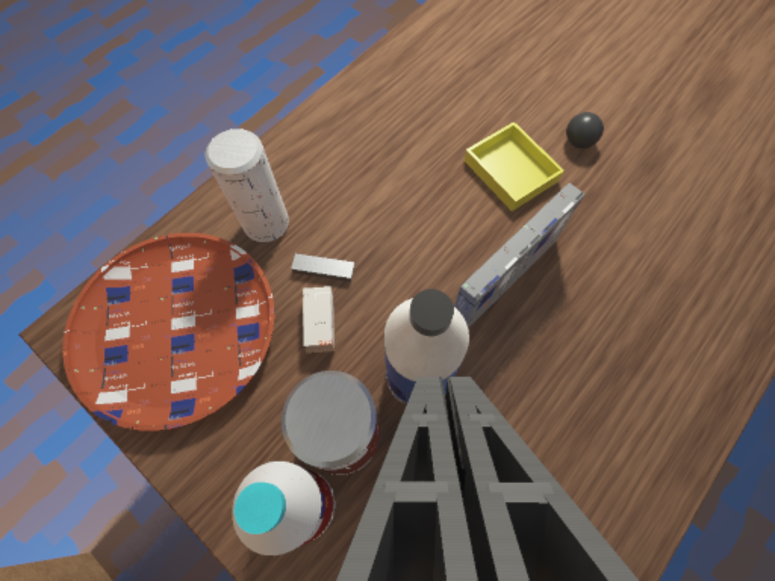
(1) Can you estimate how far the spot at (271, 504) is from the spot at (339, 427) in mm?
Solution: 81 mm
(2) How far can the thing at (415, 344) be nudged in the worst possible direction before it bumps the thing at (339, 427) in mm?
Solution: 26 mm
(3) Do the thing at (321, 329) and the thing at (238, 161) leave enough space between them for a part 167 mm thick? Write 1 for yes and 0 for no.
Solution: 0
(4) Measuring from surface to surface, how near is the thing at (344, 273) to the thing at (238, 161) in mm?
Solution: 33 mm
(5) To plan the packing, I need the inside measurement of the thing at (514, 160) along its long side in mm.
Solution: 84 mm
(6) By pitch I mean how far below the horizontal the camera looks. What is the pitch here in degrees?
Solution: 66 degrees
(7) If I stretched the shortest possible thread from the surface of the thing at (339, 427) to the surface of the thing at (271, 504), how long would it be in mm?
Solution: 4 mm
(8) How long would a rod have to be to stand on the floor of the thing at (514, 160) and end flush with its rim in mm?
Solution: 18 mm
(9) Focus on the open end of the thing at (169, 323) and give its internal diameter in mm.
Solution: 206 mm
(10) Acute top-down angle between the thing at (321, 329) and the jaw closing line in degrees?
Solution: 85 degrees
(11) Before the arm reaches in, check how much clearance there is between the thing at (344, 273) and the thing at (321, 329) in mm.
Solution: 19 mm
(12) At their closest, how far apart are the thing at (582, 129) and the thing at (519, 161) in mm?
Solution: 40 mm
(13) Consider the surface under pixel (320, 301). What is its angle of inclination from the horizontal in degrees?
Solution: 0 degrees
